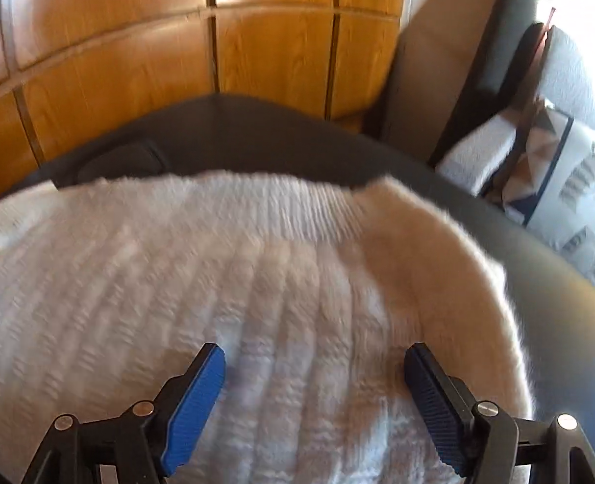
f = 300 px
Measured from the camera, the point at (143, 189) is 23.6 cm away.
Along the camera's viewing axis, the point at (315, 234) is 19.3 cm out.
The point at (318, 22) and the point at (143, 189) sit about 70.2 cm from each other.
